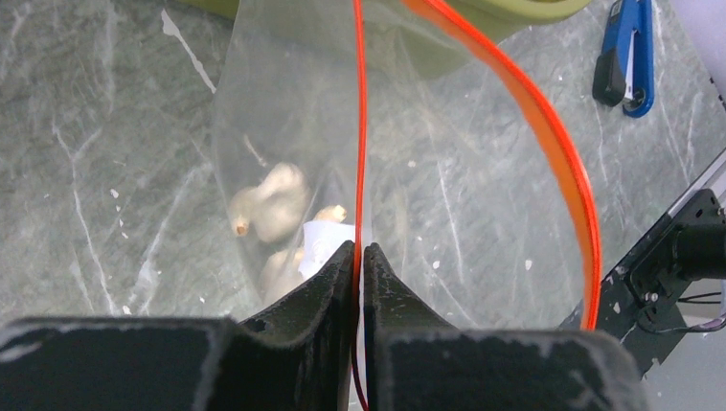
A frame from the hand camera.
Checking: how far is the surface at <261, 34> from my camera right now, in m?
0.340 meters from the camera.
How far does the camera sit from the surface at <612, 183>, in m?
0.467 meters, roughly.
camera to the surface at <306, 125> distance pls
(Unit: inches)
The camera is 14.0 inches from the surface at <306, 125>.
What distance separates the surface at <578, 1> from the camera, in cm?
It's about 24.1 centimeters away.
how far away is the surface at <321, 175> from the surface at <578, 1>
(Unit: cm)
My estimate is 22.4 centimeters.
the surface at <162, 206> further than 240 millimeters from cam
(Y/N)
Y
